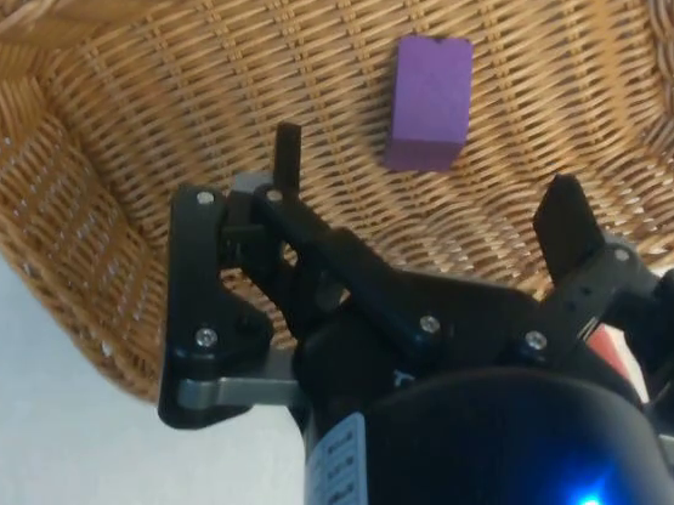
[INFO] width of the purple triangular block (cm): 3.1
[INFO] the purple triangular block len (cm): 5.6
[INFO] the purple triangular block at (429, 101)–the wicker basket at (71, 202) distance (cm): 15.7
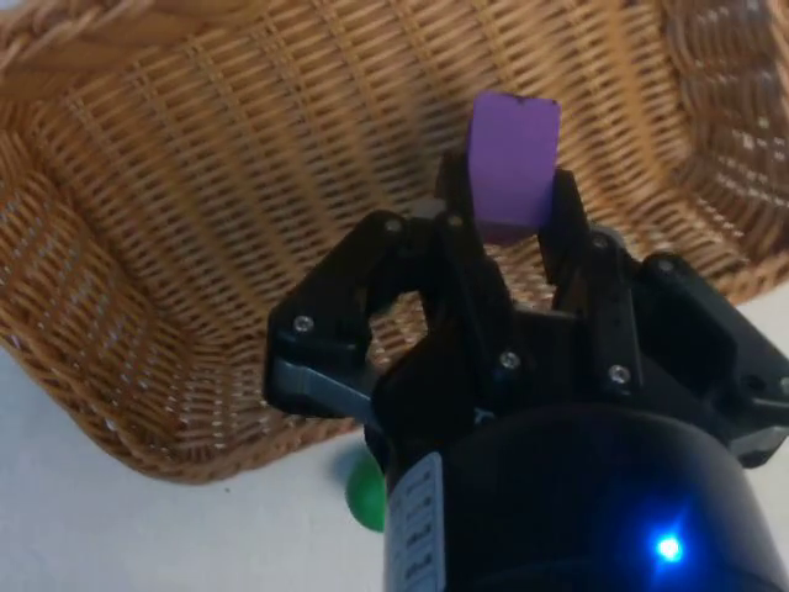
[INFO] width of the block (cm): 2.5
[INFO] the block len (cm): 4.3
